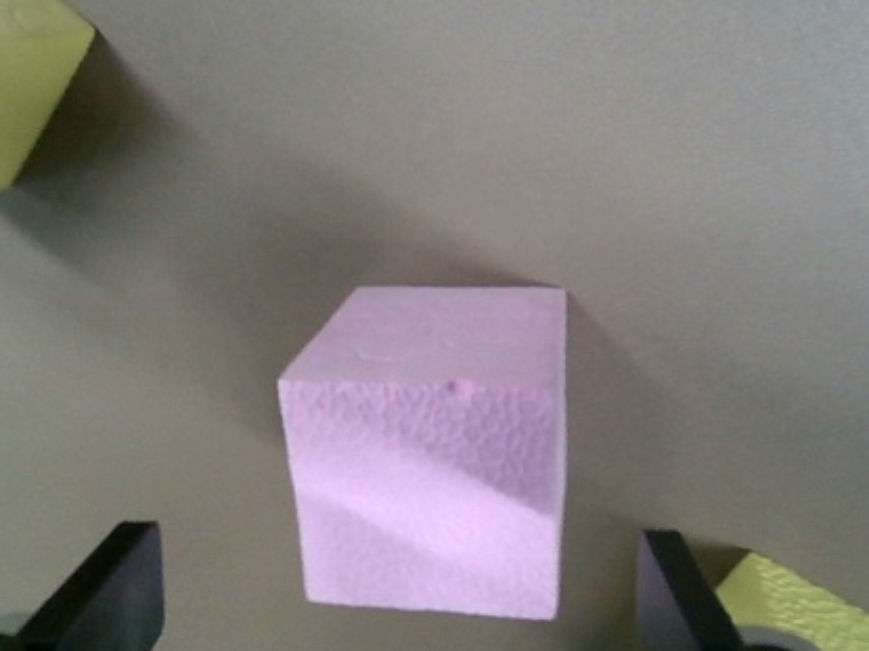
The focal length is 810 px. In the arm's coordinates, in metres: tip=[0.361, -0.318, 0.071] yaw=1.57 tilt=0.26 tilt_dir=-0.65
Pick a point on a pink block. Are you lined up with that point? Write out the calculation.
Pink block: at (430, 449)
Where the gripper would land: (417, 524)
Offset right in the picture ≈ 0.003 m
Offset up in the picture ≈ 0.019 m
Picture right, in the arm's axes = (cos(yaw), sin(yaw)) = (cos(1.57), sin(1.57)) = (0.001, 1.000)
Picture up, in the arm's axes = (-sin(yaw), cos(yaw)) = (-1.000, 0.001)
Move = offset right × picture right + offset up × picture up = 0.003 × (0.001, 1.000) + 0.019 × (-1.000, 0.001) = (-0.019, 0.003) m
Goal = tip + move = (0.361, -0.318) + (-0.019, 0.003) = (0.342, -0.315) m
Distance to move = √((-0.019)² + 0.003²) = 0.019 m
Lined up (within 0.02 m)? 0.019 < 0.02, so yes
